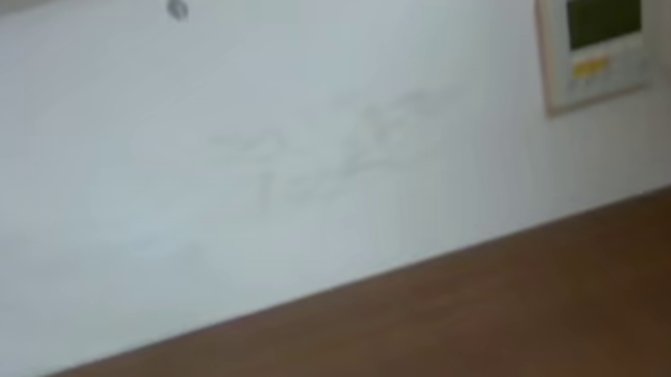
Determine the distance from the spot at [257, 201] to the spot at [296, 118].
A. 2.4 cm B. 20.4 cm C. 10.0 cm D. 4.9 cm
C
distance from the spot at [57, 86] to the spot at [324, 308]?
A. 20.9 cm B. 58.1 cm C. 34.9 cm
C
For this image, determine the depth of the spot at [57, 86].
A. 38.7 cm B. 55.8 cm
B
How far does the camera sit from the spot at [429, 184]?
A. 36.9 cm B. 65.0 cm
B
What's the depth of the spot at [296, 118] in this frame?
A. 261.5 cm B. 60.2 cm C. 125.5 cm
B
